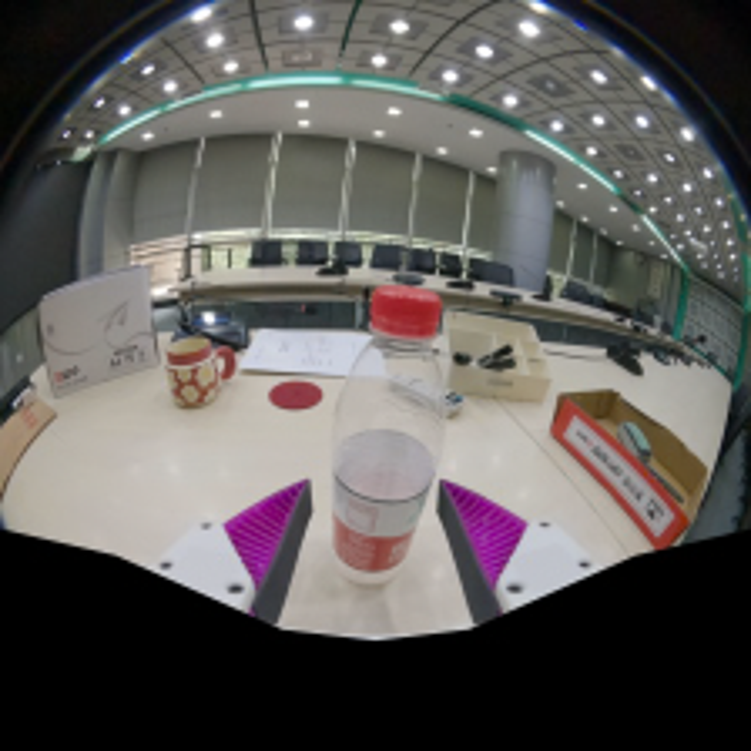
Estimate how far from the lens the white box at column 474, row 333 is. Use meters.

0.575

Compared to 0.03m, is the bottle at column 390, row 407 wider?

Yes

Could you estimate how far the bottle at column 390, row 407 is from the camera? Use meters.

0.131

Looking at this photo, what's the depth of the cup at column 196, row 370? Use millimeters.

373

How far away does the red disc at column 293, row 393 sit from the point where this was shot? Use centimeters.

47.1

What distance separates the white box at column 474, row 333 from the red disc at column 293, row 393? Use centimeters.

37.2

